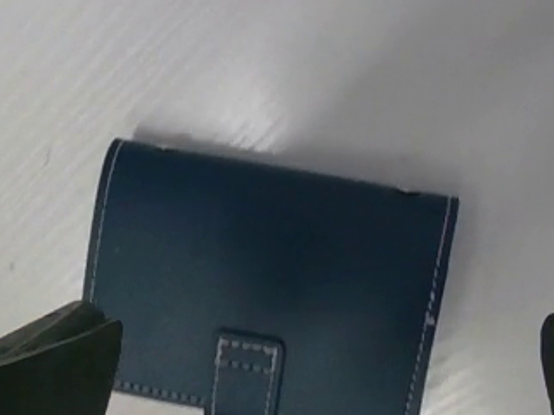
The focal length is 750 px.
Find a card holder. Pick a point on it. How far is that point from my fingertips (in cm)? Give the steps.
Where the fingertips would meet: at (326, 318), depth ≈ 14.9 cm
Card holder: at (269, 272), depth ≈ 21.9 cm
Ahead = object depth − fingertip depth = 21.9 − 14.9 = 7.0 cm
Right of the fingertips ≈ -1.8 cm
Down from the fingertips ≈ -0.5 cm
Total distance = √(ahead² + right² + down²) = √(7.0² + (-1.8)² + (-0.5)²) = 7.2 cm
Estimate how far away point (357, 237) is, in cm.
21.5
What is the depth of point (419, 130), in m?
0.229
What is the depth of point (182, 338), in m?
0.224
